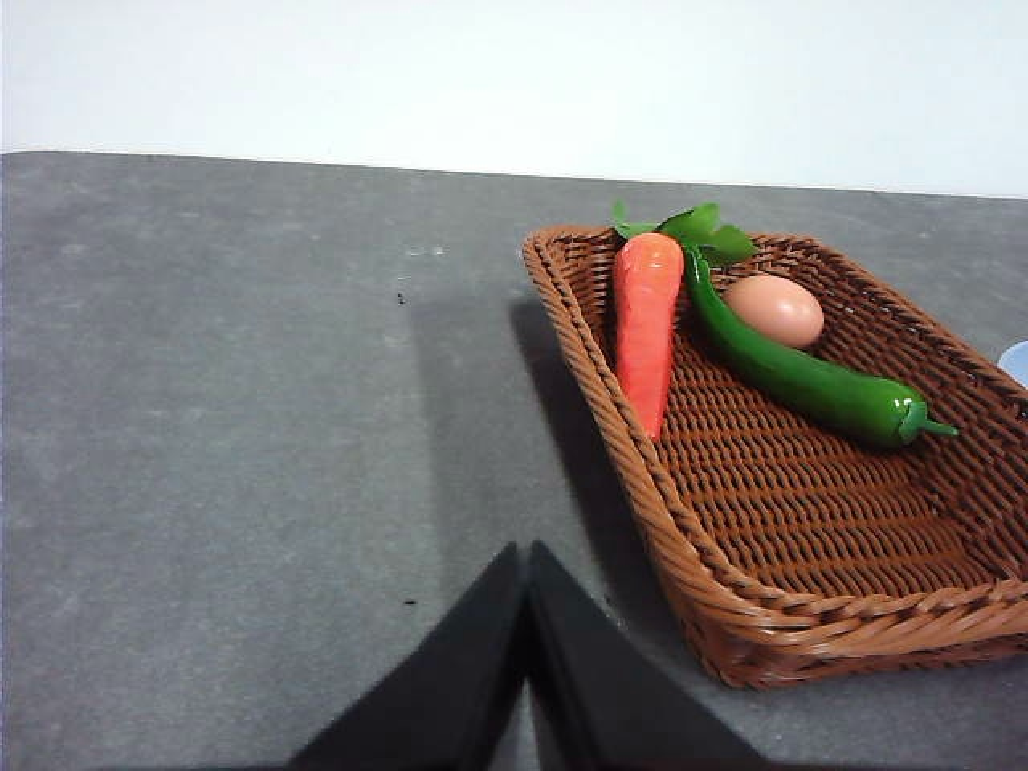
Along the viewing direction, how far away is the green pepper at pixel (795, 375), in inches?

about 14.6 in

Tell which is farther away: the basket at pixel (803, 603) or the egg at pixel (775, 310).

the egg

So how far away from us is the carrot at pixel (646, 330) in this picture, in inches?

about 14.4 in

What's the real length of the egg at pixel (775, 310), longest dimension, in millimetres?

about 56 mm

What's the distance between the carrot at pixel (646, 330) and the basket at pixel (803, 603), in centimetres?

about 19.0 cm

